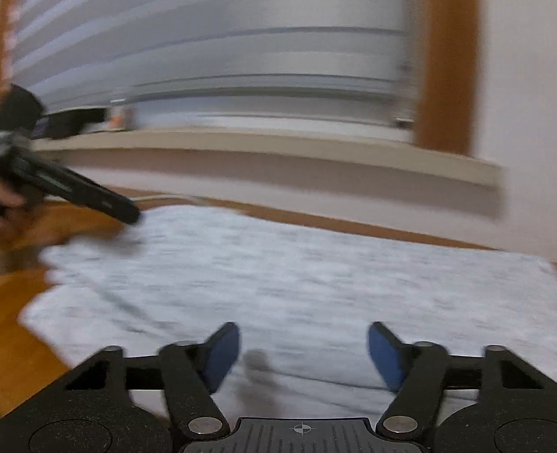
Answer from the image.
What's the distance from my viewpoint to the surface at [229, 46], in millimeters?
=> 517 mm
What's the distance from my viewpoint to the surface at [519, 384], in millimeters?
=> 62 mm
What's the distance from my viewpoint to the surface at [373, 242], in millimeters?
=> 358 mm
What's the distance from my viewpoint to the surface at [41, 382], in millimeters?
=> 158 mm
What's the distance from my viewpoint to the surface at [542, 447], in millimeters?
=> 36 mm
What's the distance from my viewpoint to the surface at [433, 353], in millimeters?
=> 83 mm
